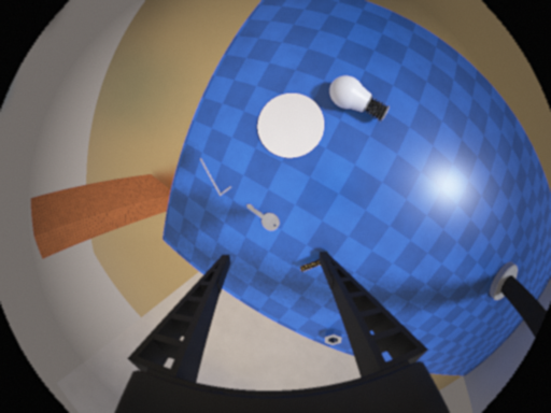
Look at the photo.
Relative to the gripper's current aim, how far over and up or down is the bulb, in inches? Digits only. Positive means right and up. (+3.7, +5.8)
How far ahead of the fingertips, along the gripper's axis, is the key seen at (266, 218), in inches? Digits only. 5.2
Is the key seen at (266, 218) on the gripper's line, within 0.34 inches? No
left or right of the jaws: the nut right
Required end-effector translation to the hex key seen at (213, 181), in inches? Digits only. Positive means right and up and forward. (-3.8, +1.5, +6.5)
